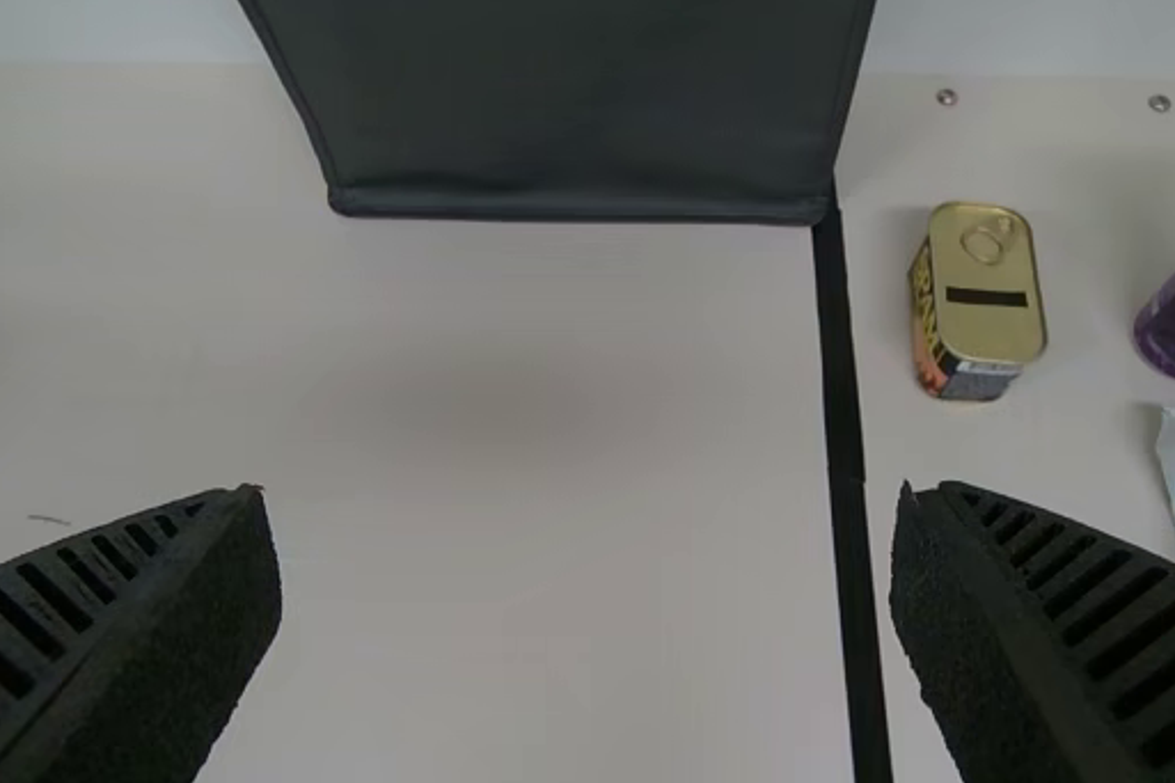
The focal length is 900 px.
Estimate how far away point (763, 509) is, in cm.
46.3
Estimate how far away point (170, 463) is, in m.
0.47
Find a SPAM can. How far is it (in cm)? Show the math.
Pixel: (976, 282)
Edges: (972, 203), (983, 400)
Size in pixels = sqrt((983 - 972)^2 + (400 - 203)^2) = 197 px
Actual size ≈ 10.8 cm
Distance = focal length * actual size / size in pixels = 900 * 10.8 / 197 = 49.3 cm
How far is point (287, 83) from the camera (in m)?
0.45
